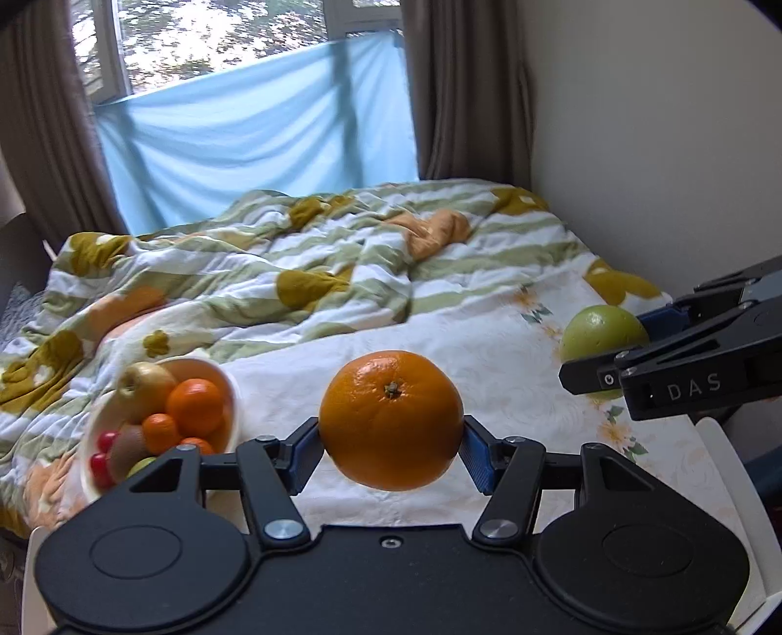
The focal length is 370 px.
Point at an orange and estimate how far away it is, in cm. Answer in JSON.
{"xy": [389, 419], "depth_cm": 11.8}
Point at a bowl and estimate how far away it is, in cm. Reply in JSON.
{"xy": [107, 415], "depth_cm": 29.8}
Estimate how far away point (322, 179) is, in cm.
137.9
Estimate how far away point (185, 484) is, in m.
0.07
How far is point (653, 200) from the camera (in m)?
0.67
